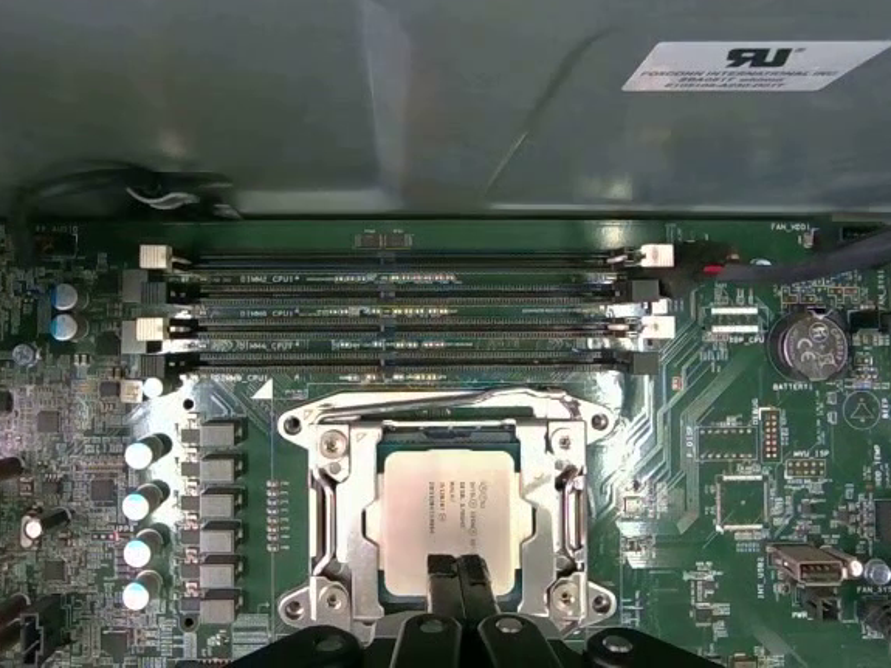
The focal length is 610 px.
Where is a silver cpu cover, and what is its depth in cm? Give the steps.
Pixel: (419, 501)
Edges: (311, 518), (588, 510)
Size in pixels = sqrt((588 - 311)**2 + (518 - 510)**2) = 277 px
True size ~ 8.3 cm
Depth = focal length * true size / size in pixels = 610 * 8.3 / 277 = 18.3 cm
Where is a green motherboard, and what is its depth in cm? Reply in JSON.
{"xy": [746, 537], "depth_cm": 18.9}
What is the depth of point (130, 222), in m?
0.19
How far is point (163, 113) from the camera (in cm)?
11.0
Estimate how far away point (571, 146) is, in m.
0.12
